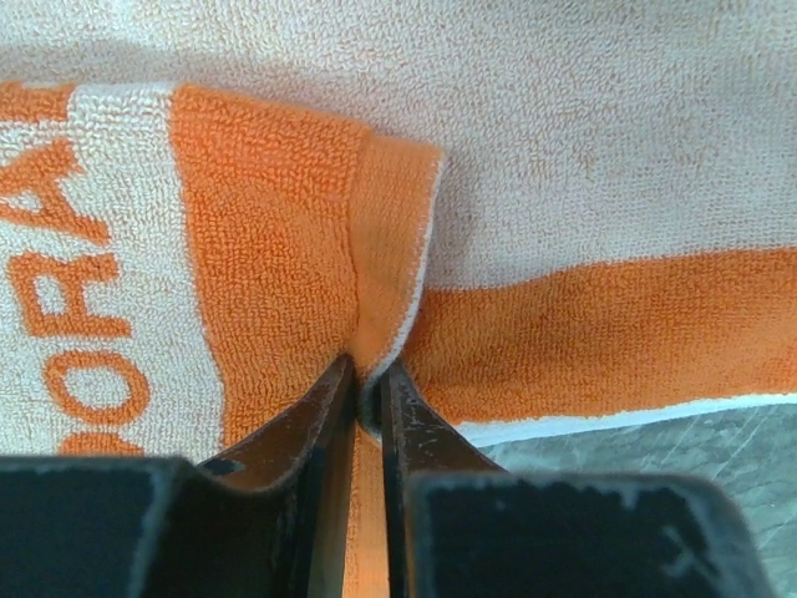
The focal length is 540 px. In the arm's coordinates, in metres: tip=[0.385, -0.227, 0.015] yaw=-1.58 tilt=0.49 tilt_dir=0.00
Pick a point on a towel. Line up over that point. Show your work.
Towel: pixel (648, 268)
Going straight down, the gripper lands at: (370, 365)
Gap right in the picture ≈ 0.071 m
Gap up in the picture ≈ 0.030 m
Picture right, in the arm's axes = (cos(yaw), sin(yaw)) = (cos(-1.58), sin(-1.58)) = (-0.009, -1.000)
Picture up, in the arm's axes = (-sin(yaw), cos(yaw)) = (1.000, -0.009)
Move = gap right × picture right + gap up × picture up = 0.071 × (-0.009, -1.000) + 0.030 × (1.000, -0.009) = (0.029, -0.071) m
Goal = tip + move = (0.385, -0.227) + (0.029, -0.071) = (0.414, -0.298) m
Length of the move = √(0.029² + (-0.071)²) = 0.077 m
Lined up before the move (within 0.02 m)? 0.077 ≥ 0.02, so no
